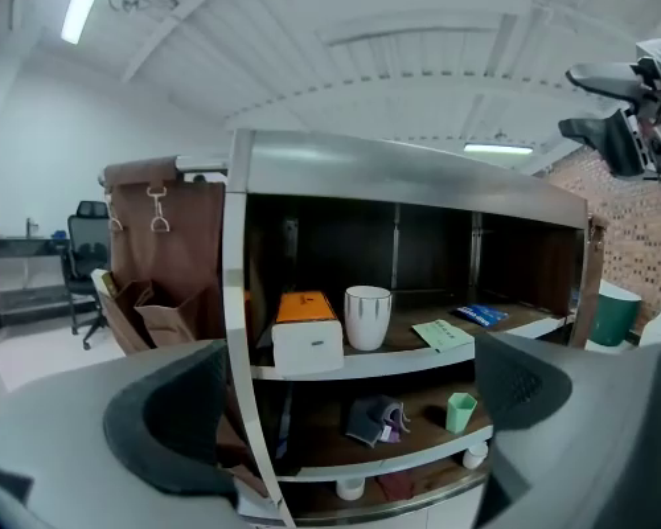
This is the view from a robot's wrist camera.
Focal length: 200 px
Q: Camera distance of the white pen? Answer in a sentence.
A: There isn't a white pen in this view.
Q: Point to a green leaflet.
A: (443, 332)
